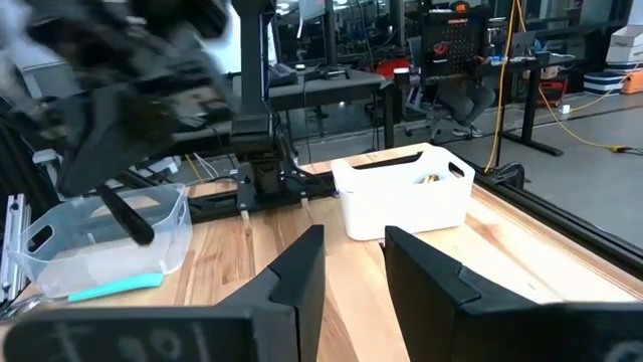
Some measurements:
Input: find the forward offset of the teal handle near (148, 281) from the fingertips along the tool axis
Roughly is fine. Tell me briefly.
Output: Roughly 10 in ahead of the tips.
Input: Gripper needs to go left or right to reach the teal handle? Answer in a sentence.
Output: Pretty sure it's left.
Input: on the wrist cam picture how far up or down is the teal handle from where the fingers aim
Roughly is fine. Tell me briefly.
Output: About 8 in down.
